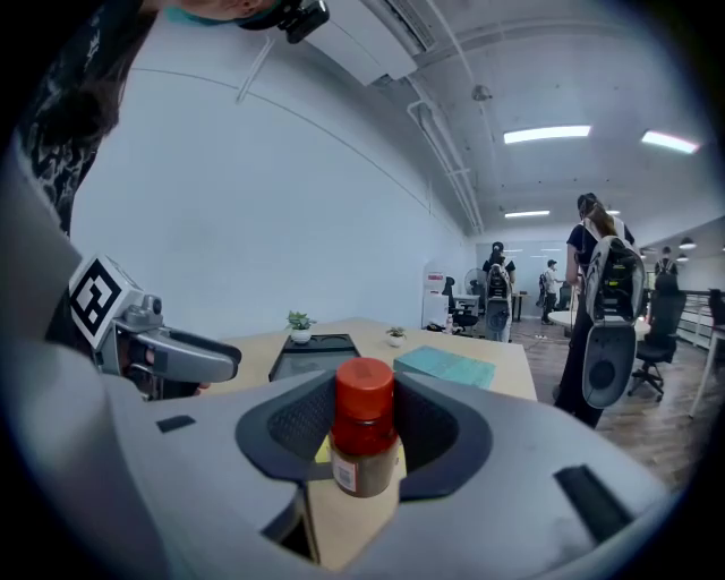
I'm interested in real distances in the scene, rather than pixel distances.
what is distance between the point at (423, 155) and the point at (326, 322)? 3.21 m
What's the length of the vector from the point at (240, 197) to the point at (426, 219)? 2.44 m
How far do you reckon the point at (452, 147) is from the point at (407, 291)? 2.03 m
